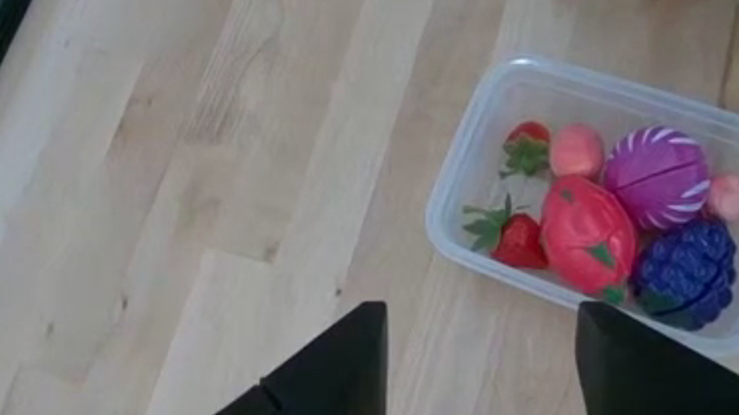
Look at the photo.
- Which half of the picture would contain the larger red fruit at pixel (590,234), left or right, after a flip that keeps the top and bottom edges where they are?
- Left
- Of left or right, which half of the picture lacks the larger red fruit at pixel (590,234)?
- Left
